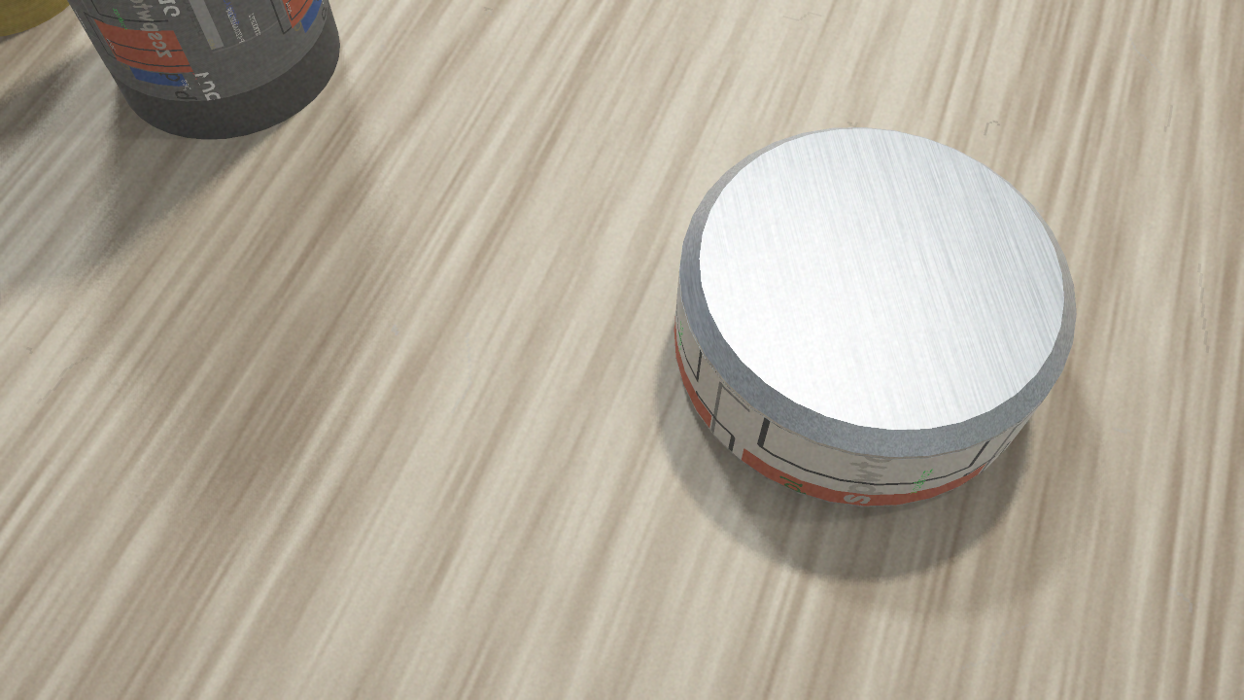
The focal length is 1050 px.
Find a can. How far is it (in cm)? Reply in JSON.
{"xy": [869, 315], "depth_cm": 21.7}
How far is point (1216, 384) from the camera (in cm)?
24.9
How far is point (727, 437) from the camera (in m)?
0.23
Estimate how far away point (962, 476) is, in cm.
22.4
